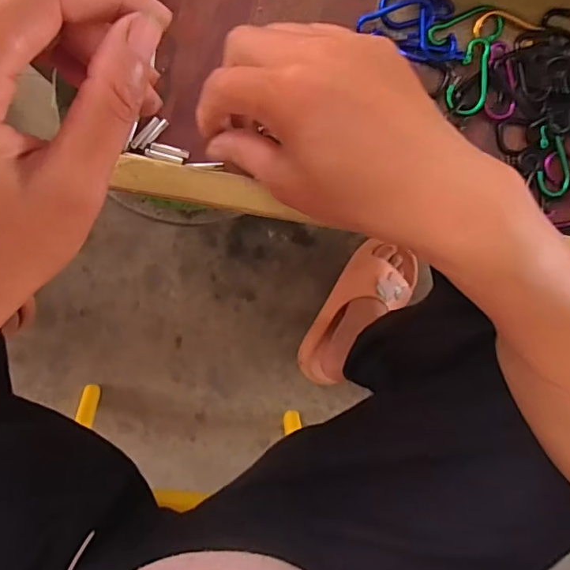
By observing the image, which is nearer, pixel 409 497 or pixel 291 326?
pixel 409 497

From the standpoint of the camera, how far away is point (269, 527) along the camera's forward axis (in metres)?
0.478

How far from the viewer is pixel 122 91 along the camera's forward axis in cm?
14.6

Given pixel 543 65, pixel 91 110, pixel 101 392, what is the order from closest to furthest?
1. pixel 91 110
2. pixel 543 65
3. pixel 101 392

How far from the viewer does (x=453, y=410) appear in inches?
17.90

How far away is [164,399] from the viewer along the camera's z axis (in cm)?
81.3

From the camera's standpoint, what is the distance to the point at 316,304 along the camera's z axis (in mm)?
837

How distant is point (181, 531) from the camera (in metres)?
0.477

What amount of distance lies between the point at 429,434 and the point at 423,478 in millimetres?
36

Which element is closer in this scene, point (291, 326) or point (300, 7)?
point (300, 7)

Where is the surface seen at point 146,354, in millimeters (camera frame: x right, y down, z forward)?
(-223, 108, 795)

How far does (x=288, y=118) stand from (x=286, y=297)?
0.639m

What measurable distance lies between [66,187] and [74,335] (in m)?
0.682

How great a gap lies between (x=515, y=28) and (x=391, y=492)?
372 mm

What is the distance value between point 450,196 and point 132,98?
0.124m

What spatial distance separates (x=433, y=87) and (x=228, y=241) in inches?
20.58

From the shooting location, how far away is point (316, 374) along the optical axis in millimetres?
776

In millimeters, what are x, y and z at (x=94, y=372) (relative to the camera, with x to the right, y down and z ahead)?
(-303, 136, 784)

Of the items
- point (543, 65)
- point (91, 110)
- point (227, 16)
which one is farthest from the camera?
point (543, 65)

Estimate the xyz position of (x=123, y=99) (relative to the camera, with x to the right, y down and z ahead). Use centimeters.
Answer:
(-5.0, -5.8, 14.7)

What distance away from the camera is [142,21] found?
0.146m

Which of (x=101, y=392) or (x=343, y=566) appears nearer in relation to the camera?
(x=343, y=566)

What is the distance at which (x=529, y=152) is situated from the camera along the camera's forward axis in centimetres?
31.1
